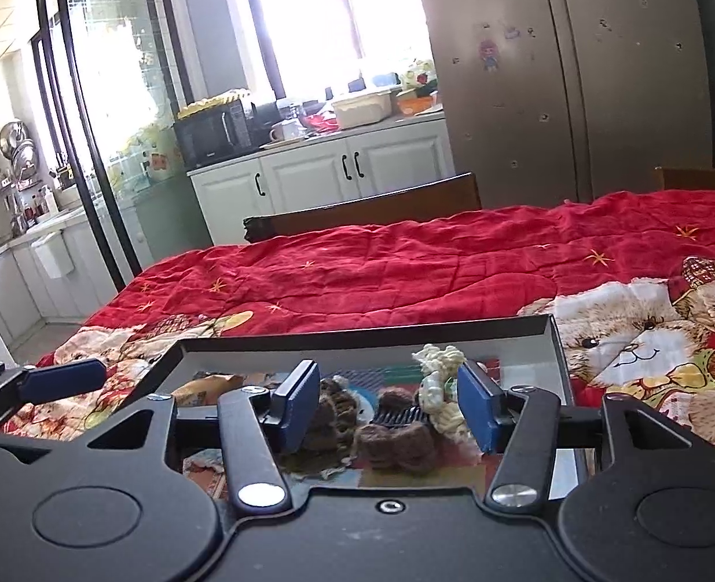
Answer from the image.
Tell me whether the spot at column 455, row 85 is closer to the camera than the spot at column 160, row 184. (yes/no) Yes
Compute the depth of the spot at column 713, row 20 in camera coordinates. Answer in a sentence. The spot at column 713, row 20 sits about 0.798 m away.
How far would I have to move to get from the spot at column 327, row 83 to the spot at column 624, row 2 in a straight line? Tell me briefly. roughly 1.576 m
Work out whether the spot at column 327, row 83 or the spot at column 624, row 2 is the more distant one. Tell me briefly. The spot at column 327, row 83.
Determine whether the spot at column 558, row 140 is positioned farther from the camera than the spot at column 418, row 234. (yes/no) Yes
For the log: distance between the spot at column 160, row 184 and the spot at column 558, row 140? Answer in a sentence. My estimate is 1.908 m.
